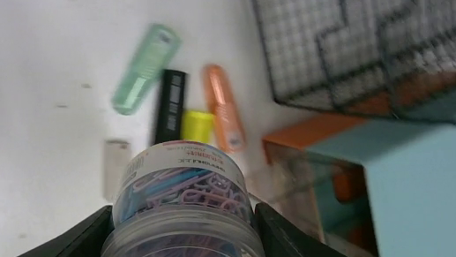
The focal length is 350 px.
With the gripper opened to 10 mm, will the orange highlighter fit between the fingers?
No
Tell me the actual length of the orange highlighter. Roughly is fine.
Approximately 85 mm
